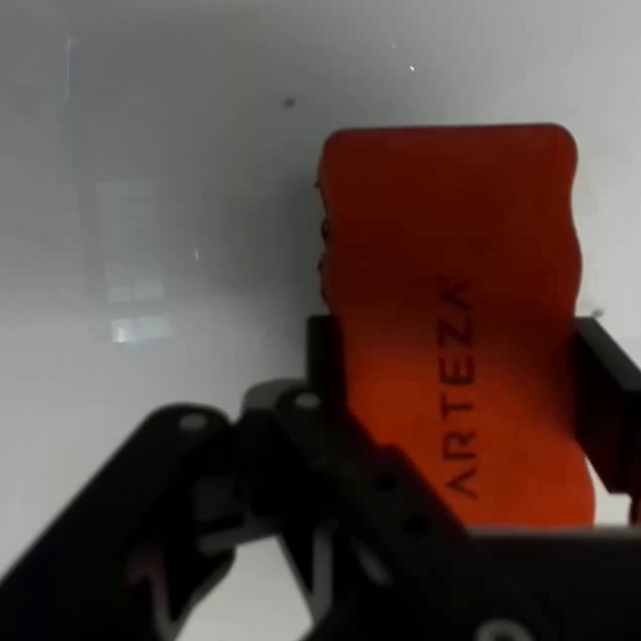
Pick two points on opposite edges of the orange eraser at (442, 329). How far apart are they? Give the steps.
Actual size ≈ 4.8 cm
Endpoints: (339, 334), (571, 323)
Apparent size = √((571 − 339)² + (334 − 323)²) = 232 px
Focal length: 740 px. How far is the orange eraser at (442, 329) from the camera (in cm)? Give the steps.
Distance from the camera = focal length × actual size ÷ apparent size = 740 × 4.8 ÷ 232 = 15.3 cm
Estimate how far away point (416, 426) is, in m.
0.15
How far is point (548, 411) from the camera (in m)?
0.15
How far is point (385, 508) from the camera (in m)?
0.09
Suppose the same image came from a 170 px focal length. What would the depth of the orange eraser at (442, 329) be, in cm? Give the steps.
Distance from the camera = focal length × actual size ÷ apparent size = 170 × 4.8 ÷ 232 = 3.5 cm
